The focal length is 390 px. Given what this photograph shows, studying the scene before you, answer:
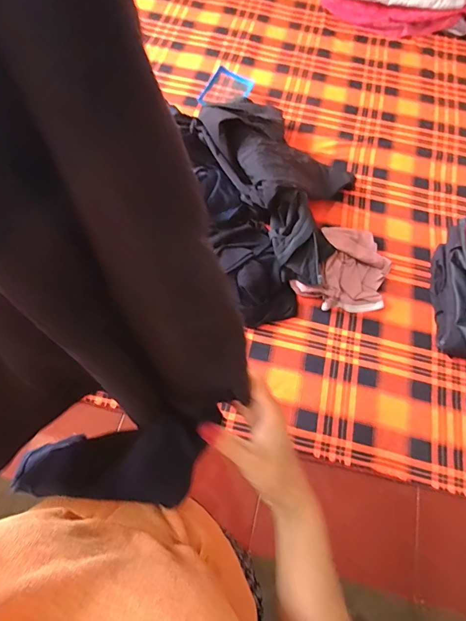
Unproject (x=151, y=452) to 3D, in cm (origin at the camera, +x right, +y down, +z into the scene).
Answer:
(-8.6, 15.1, 41.6)

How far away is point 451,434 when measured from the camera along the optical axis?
2.594 feet

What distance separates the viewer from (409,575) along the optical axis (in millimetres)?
716

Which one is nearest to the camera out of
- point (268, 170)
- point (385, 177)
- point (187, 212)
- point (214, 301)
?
point (187, 212)

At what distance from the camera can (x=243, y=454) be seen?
0.350 meters

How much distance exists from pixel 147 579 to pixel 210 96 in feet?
3.936

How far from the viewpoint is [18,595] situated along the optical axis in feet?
0.725

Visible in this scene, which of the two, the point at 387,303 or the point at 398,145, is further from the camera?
the point at 398,145

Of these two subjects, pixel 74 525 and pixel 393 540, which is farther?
pixel 393 540

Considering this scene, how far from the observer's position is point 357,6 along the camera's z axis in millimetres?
1292

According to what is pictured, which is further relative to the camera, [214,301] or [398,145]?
[398,145]

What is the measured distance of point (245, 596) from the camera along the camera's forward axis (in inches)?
16.48

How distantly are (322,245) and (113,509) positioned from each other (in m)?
0.653

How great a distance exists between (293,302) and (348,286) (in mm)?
135

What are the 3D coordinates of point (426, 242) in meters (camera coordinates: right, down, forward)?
(0.491, -0.173, 0.982)

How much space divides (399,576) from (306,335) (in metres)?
0.481

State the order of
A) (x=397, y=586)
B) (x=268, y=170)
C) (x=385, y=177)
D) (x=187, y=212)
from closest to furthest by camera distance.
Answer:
(x=187, y=212) < (x=397, y=586) < (x=268, y=170) < (x=385, y=177)

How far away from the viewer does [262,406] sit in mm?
378

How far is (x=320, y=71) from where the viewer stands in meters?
1.223

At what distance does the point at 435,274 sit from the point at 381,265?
0.127 meters

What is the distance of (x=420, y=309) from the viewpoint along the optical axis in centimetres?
90.9

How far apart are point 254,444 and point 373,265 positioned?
690 millimetres

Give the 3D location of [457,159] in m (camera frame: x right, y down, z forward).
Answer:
(0.645, -0.433, 1.105)
